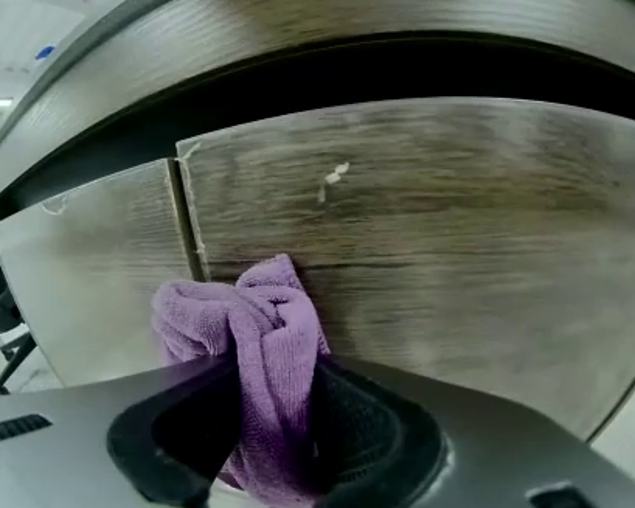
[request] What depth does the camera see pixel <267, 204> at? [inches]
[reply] I'd estimate 3.9 inches.
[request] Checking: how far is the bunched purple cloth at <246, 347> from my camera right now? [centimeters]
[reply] That's 8.4 centimeters.
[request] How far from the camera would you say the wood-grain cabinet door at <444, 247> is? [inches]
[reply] Close to 3.8 inches.
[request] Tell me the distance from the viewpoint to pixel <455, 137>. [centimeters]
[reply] 8.1 centimeters.
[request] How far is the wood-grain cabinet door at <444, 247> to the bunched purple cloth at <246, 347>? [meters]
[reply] It comes to 0.090 meters.
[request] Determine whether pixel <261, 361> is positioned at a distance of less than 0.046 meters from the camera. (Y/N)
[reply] N
